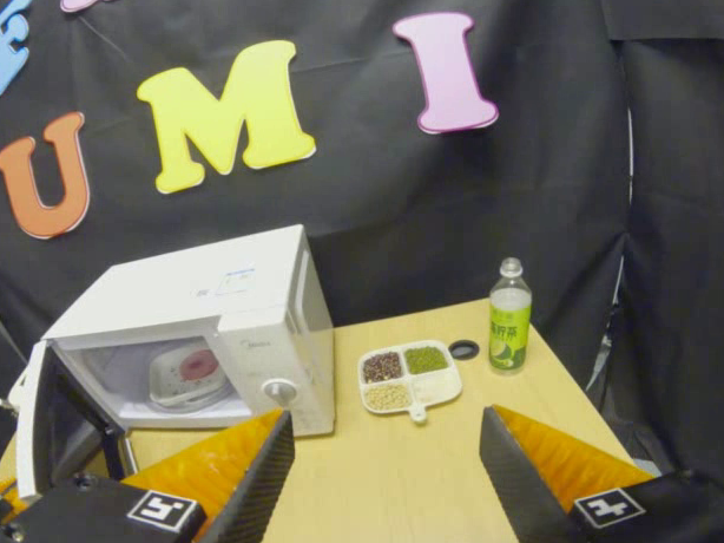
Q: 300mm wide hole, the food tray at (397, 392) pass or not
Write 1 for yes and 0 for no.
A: 1
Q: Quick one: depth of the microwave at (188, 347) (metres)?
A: 0.659m
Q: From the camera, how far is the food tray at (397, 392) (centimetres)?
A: 55.7cm
